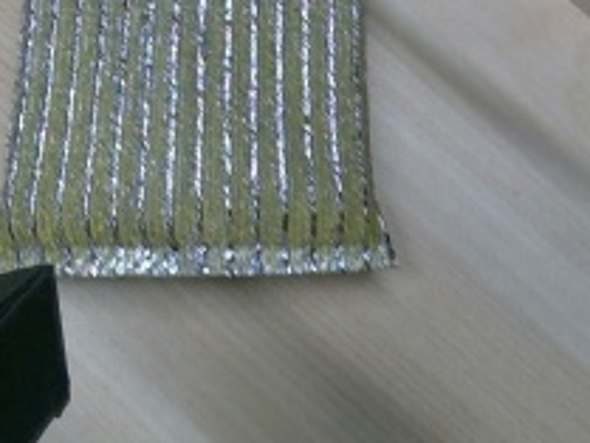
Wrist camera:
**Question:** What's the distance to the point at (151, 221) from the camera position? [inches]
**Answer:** Around 6.1 inches.

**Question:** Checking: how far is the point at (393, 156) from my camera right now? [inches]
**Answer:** Around 6.3 inches.

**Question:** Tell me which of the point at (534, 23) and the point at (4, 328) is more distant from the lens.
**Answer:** The point at (534, 23).

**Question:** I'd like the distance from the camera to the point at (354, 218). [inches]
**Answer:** Around 6.0 inches.

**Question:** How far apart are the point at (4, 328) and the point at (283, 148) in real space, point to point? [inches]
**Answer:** Around 3.8 inches.

